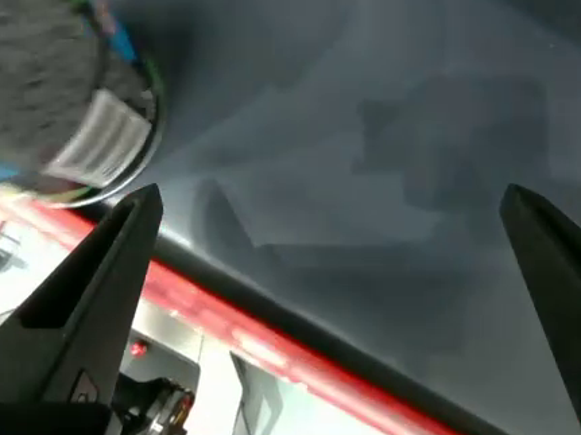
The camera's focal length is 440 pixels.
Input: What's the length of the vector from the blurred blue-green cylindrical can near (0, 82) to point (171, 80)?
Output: Approximately 7.9 centimeters
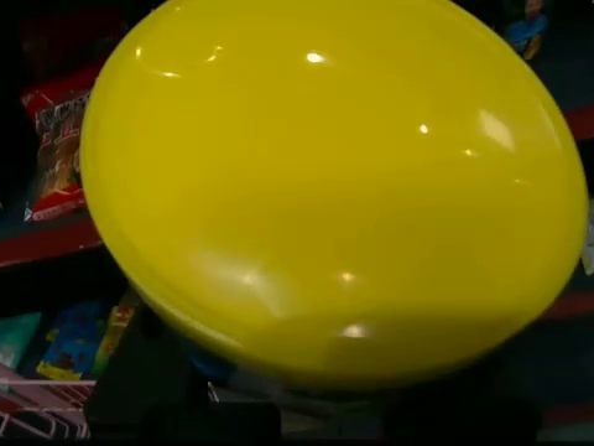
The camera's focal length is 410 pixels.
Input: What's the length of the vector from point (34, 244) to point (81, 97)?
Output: Approximately 24.5 centimeters
